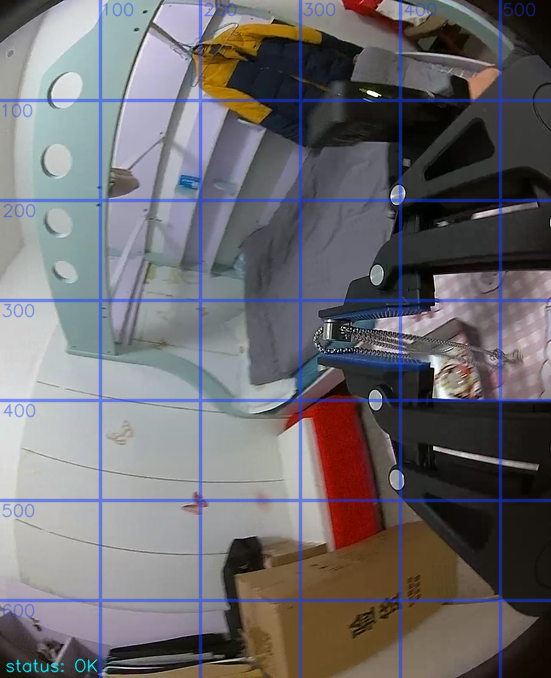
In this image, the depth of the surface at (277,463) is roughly one thousand three hundred fifty-three millimetres.
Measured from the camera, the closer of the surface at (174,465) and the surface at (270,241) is the surface at (174,465).
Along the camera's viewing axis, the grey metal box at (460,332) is two hundred forty-eight millimetres out.
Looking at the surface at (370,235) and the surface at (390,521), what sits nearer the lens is the surface at (370,235).
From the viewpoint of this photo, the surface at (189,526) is nine hundred seventy-nine millimetres away.
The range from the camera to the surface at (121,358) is one thousand three hundred thirty-six millimetres.
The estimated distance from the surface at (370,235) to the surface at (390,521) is one thousand three hundred five millimetres.
